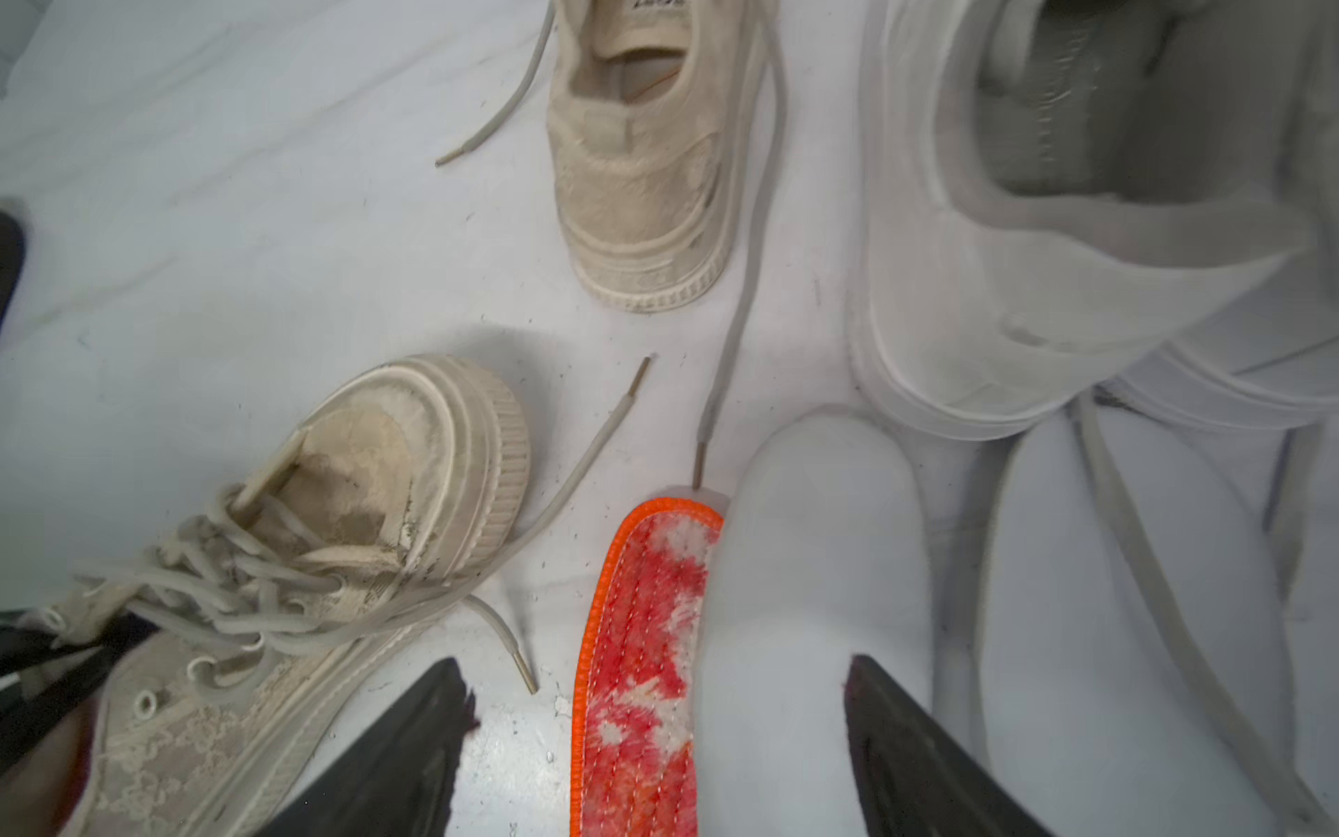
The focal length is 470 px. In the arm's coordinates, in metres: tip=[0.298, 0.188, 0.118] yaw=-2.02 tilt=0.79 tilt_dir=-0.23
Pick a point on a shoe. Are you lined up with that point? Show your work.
Shoe: pixel (1067, 201)
Going straight down, the gripper lands at: (703, 634)
Gap right in the image ≈ 0.087 m
Gap up in the image ≈ 0.087 m
Image right, in the arm's axes = (cos(yaw), sin(yaw)) = (cos(-2.02), sin(-2.02)) = (-0.434, -0.901)
Image up, in the arm's axes = (-sin(yaw), cos(yaw)) = (0.901, -0.434)
Move = gap right × image right + gap up × image up = 0.087 × (-0.434, -0.901) + 0.087 × (0.901, -0.434) = (0.041, -0.116) m
Goal = tip + move = (0.298, 0.188) + (0.041, -0.116) = (0.339, 0.072) m
Length of the move = √(0.041² + (-0.116)²) = 0.123 m
Lined up (within 0.02 m)? 0.123 ≥ 0.02, so no
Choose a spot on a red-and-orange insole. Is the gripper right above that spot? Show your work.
Red-and-orange insole: pixel (634, 780)
Going straight down, the gripper lands at: (703, 634)
Gap right in the image ≈ -0.027 m
Gap up in the image ≈ -0.047 m
Image right, in the arm's axes = (cos(yaw), sin(yaw)) = (cos(-2.02), sin(-2.02)) = (-0.434, -0.901)
Image up, in the arm's axes = (-sin(yaw), cos(yaw)) = (0.901, -0.434)
Move = gap right × image right + gap up × image up = -0.027 × (-0.434, -0.901) + (-0.047) × (0.901, -0.434) = (-0.031, 0.045) m
Goal = tip + move = (0.298, 0.188) + (-0.031, 0.045) = (0.267, 0.233) m
Length of the move = √((-0.031)² + 0.045²) = 0.055 m
Lined up (within 0.02 m)? 0.055 ≥ 0.02, so no
